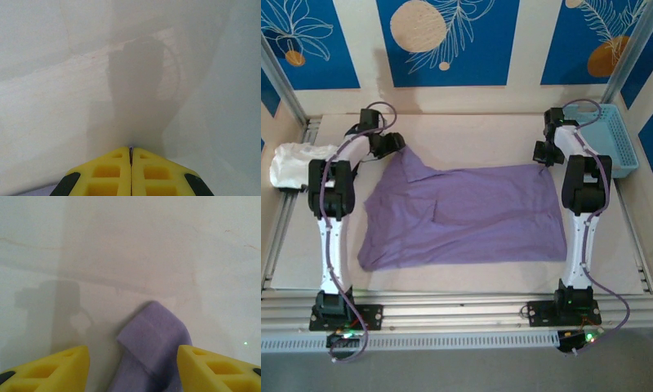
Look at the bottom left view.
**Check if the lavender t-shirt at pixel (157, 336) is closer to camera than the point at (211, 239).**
yes

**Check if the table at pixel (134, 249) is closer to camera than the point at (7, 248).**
no

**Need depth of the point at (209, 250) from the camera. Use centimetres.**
roughly 14.6 centimetres

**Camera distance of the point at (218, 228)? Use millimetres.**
roughly 152 millimetres

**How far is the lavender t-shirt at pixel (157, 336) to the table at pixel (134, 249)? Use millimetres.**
roughly 63 millimetres

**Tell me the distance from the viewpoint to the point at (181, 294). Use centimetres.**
roughly 13.1 centimetres

